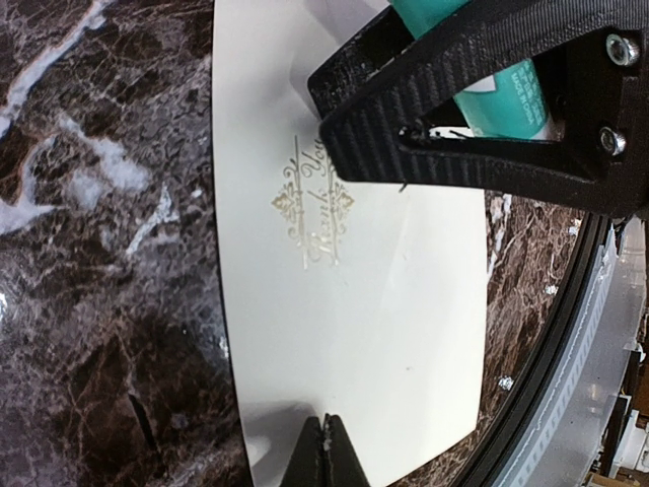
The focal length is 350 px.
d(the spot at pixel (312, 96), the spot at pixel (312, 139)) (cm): 1.3
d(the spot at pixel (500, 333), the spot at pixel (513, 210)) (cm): 6.1
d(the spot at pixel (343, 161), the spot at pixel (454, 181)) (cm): 2.3
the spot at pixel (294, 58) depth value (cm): 8.9
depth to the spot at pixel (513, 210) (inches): 6.1
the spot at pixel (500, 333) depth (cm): 15.2
